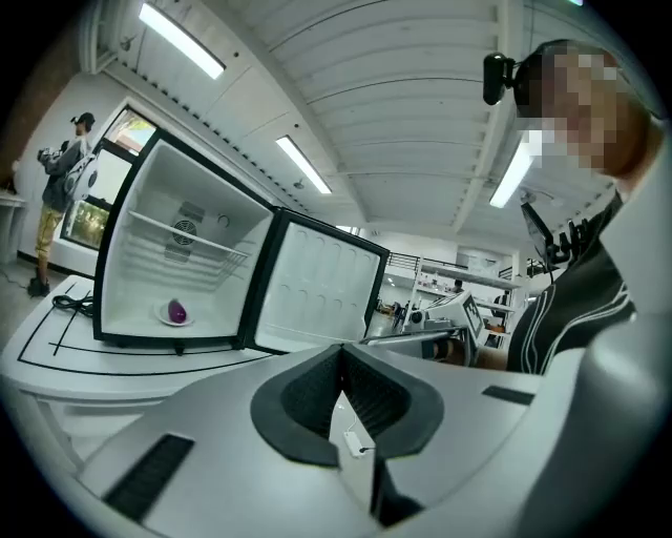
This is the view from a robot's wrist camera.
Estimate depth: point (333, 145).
Depth: 193.4 cm.
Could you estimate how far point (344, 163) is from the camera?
It's about 226.3 cm away.
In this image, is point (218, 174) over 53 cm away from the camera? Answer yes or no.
No.
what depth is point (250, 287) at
Looks like 46.0 cm.
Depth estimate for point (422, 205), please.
Its depth is about 269.0 cm.
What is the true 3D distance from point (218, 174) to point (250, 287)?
That's roughly 33.2 cm.
